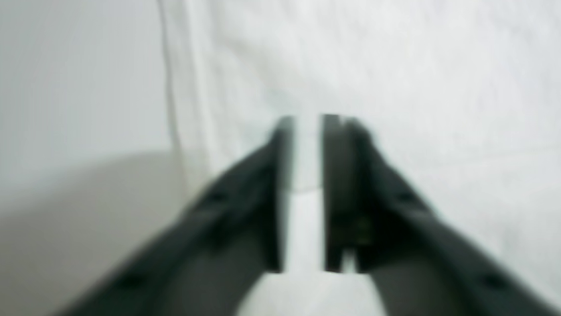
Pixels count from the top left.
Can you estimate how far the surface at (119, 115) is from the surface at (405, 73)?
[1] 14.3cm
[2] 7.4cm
[1]

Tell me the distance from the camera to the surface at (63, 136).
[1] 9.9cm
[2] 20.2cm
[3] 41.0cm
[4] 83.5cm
[2]

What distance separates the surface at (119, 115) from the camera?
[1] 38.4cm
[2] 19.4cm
[2]

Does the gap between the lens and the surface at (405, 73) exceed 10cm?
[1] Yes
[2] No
[1]

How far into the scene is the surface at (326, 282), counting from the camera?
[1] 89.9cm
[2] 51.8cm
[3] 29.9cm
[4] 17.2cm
[4]

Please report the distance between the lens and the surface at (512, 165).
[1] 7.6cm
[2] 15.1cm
[2]

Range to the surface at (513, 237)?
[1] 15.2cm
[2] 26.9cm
[1]

